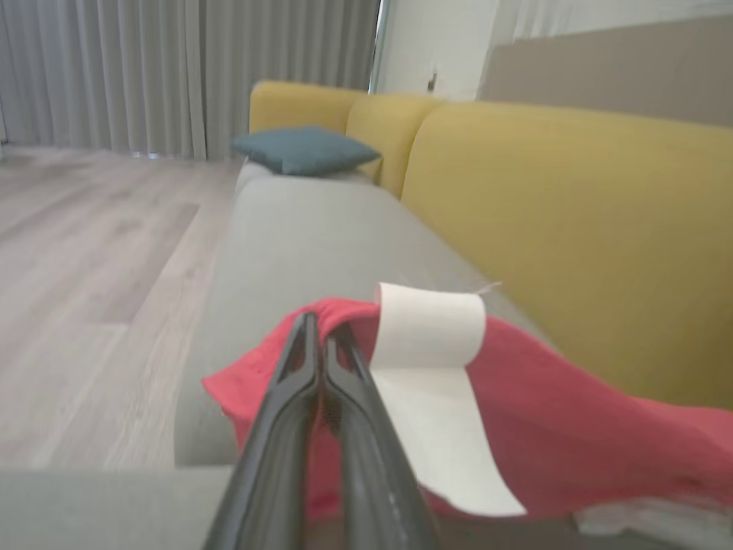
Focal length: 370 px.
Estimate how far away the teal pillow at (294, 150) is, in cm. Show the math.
Actual size ≈ 59.2 cm
Opposite edges: (236, 150), (376, 150)
Size in the image = 376 - 236 = 140 px
Depth = focal length · actual size / size in the image = 370 · 59.2 / 140 = 156.5 cm
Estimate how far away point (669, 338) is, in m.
0.45
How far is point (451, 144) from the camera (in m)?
1.06
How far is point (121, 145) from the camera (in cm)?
320.8
